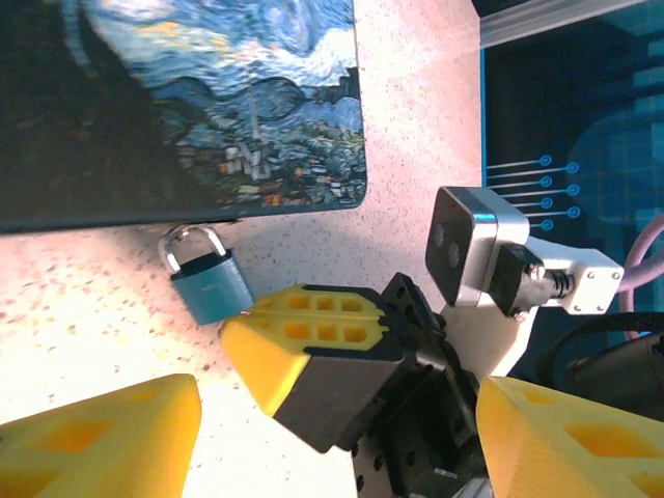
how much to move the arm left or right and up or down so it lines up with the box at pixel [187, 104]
Left: 41 mm and up: 58 mm.

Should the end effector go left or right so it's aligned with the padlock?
Left.

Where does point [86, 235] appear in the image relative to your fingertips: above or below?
Above.

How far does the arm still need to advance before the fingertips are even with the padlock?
57 mm.

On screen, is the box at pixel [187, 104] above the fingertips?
Yes.

